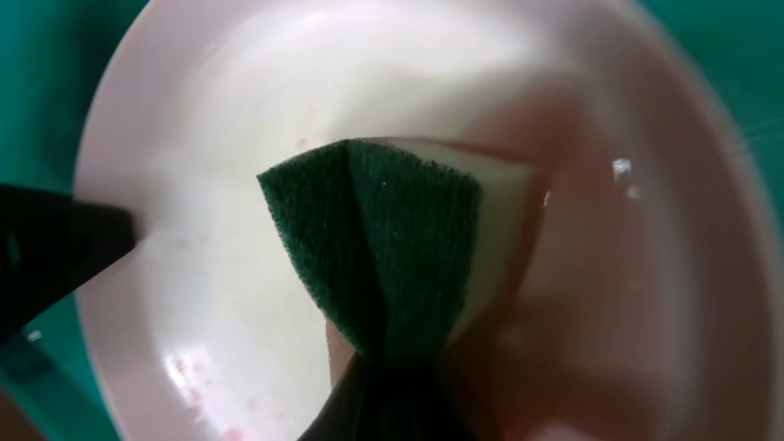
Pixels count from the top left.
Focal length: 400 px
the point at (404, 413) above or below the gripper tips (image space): Below
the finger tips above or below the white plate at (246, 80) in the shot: Below
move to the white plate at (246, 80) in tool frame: Left by 43 mm, then up by 60 mm, then forward by 53 mm
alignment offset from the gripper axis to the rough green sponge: Left by 6 mm, then up by 34 mm
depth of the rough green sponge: 77 mm
